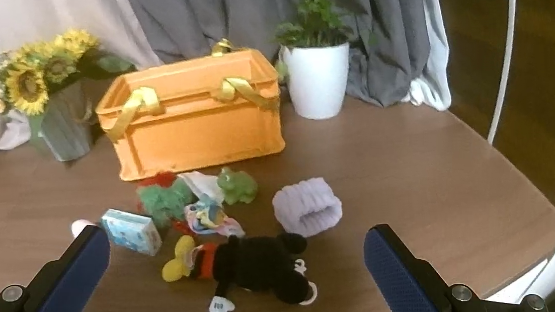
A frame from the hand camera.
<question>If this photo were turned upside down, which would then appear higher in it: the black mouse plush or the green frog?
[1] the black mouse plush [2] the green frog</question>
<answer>1</answer>
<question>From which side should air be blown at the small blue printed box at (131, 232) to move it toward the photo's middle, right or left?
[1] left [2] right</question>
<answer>1</answer>
